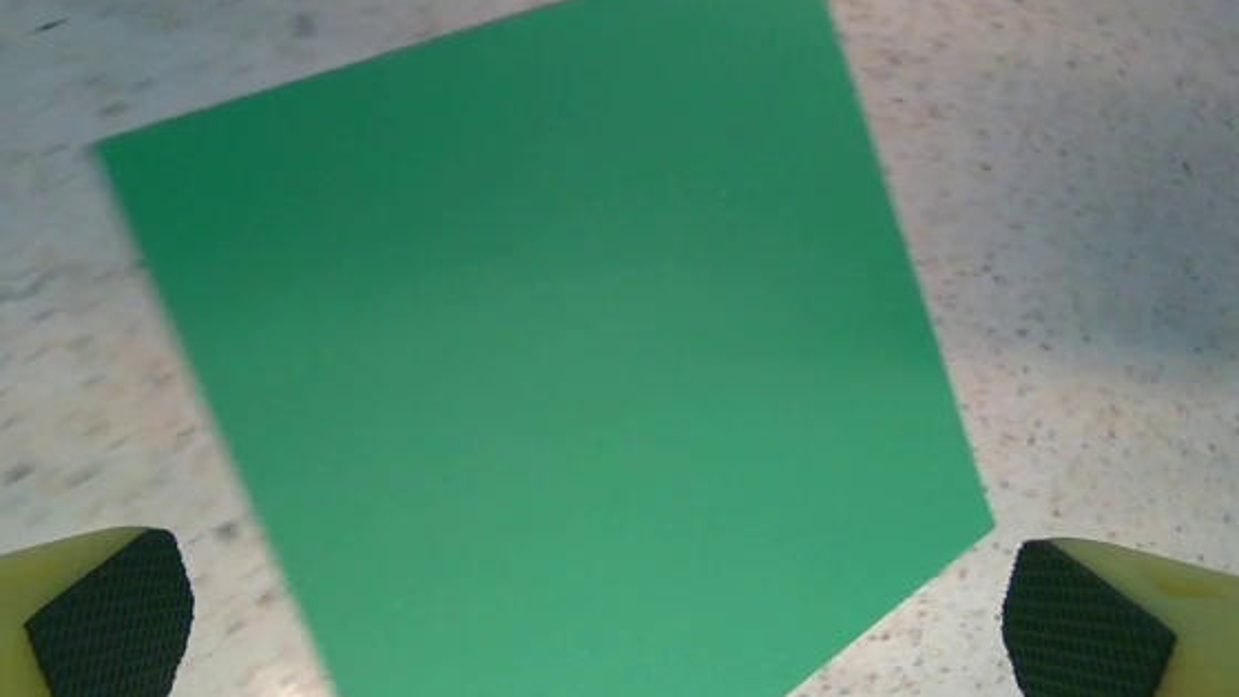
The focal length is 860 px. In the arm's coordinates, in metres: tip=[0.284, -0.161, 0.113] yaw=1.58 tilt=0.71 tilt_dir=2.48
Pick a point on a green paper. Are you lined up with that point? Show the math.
Green paper: at (543, 297)
Going straight down, the gripper lands at: (371, 444)
Error right in the picture ≈ 0.039 m
Error up in the picture ≈ 0.032 m
Picture right, in the arm's axes = (cos(yaw), sin(yaw)) = (cos(1.58), sin(1.58)) = (-0.009, 1.000)
Picture up, in the arm's axes = (-sin(yaw), cos(yaw)) = (-1.000, -0.009)
Move = error right * picture right + error up * picture up = 0.039 * (-0.009, 1.000) + 0.032 * (-1.000, -0.009) = (-0.032, 0.039) m
Target = tip + move = (0.284, -0.161) + (-0.032, 0.039) = (0.252, -0.122) m
Distance to move = sqrt((-0.032)^2 + 0.039^2) = 0.050 m
Lined up (within 0.02 m)? 0.050 >= 0.02, so no
